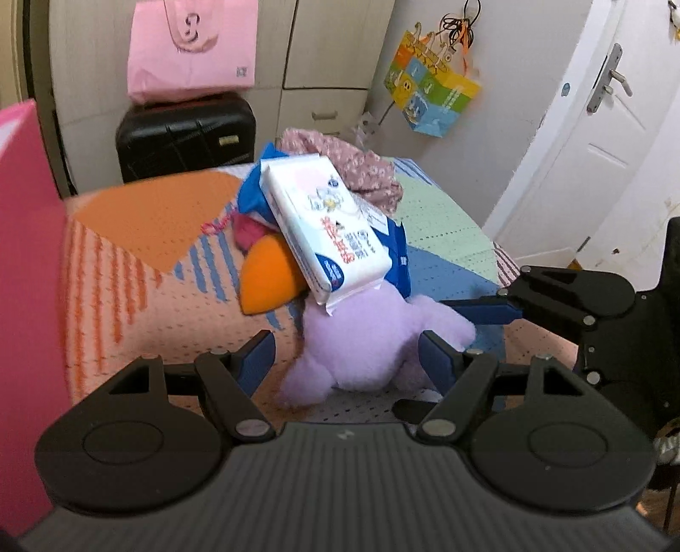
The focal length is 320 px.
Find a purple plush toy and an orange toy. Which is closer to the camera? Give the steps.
Purple plush toy: at (364, 347), depth ≈ 14.7 cm
Orange toy: at (272, 280), depth ≈ 17.3 cm
Compare the depths: 14.7 < 17.3
Closer: purple plush toy
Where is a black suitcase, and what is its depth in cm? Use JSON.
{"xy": [168, 139], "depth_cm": 58.9}
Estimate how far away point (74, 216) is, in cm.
19.4
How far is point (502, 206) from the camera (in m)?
0.725
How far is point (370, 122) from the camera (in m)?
1.045
